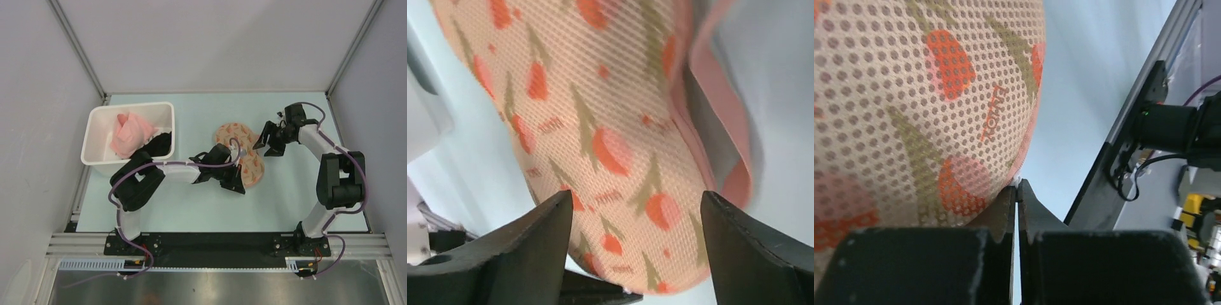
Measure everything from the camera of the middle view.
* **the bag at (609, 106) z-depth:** 17 centimetres
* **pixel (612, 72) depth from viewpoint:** 16 centimetres
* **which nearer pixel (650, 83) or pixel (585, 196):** pixel (650, 83)
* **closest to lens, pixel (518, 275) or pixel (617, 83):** pixel (518, 275)
